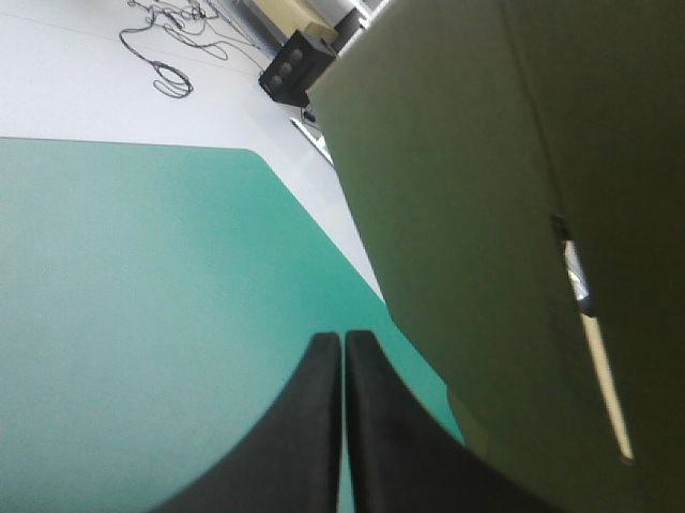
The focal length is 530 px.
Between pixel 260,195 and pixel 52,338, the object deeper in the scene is pixel 260,195.
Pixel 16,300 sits 0.443 meters from the camera.
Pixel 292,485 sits 0.063 meters from the camera.
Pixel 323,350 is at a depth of 0.106 meters.
